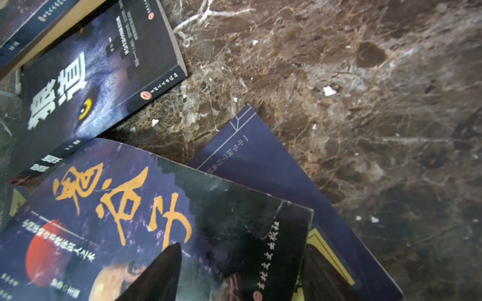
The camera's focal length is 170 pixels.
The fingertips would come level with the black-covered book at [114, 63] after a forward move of 12 cm.
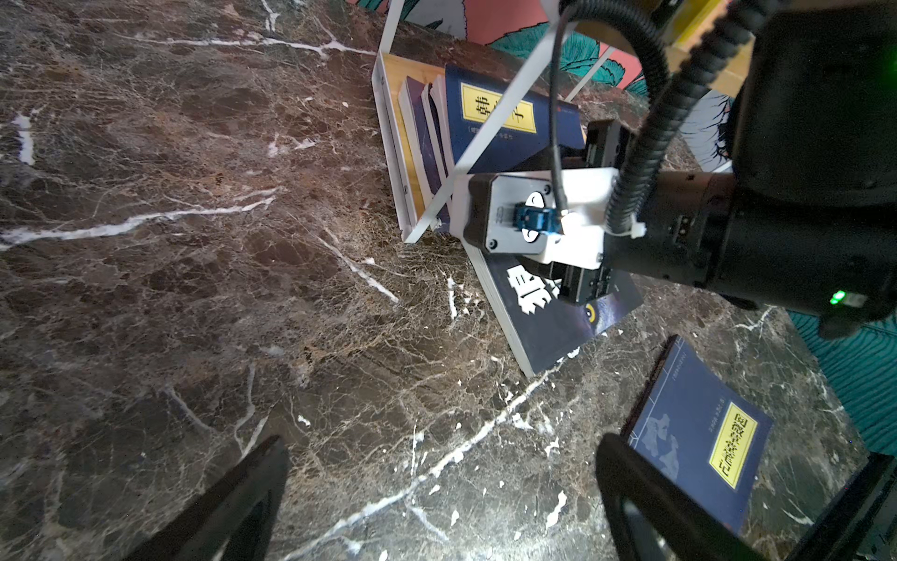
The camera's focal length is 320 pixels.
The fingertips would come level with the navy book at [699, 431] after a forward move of 17 cm.
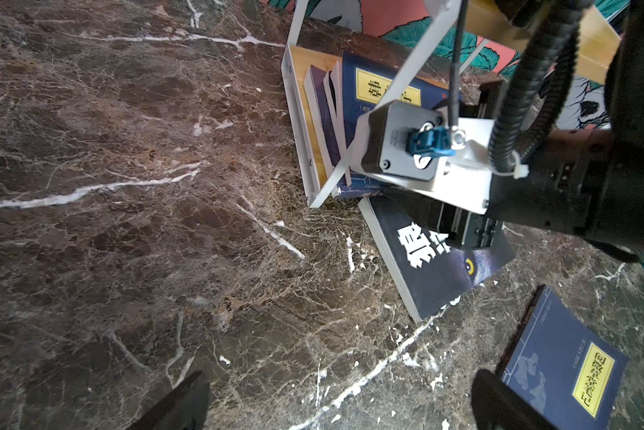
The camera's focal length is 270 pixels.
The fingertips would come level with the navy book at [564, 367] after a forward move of 17 cm.
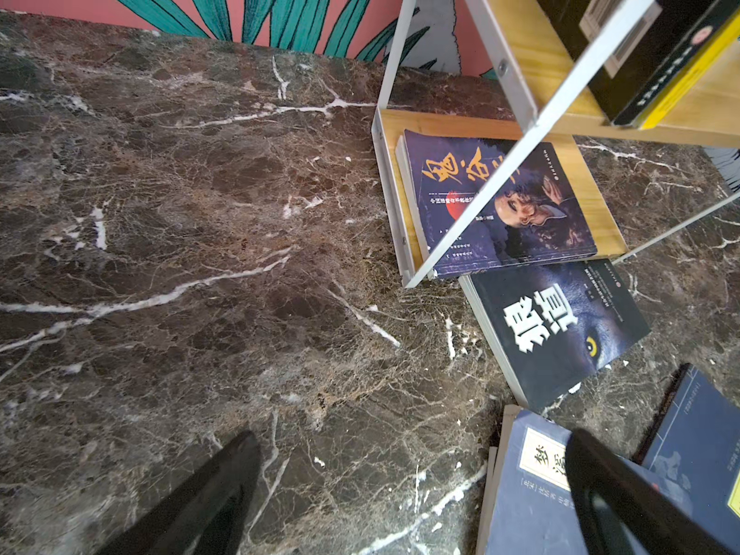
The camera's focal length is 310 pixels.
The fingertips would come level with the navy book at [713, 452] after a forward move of 15 cm.
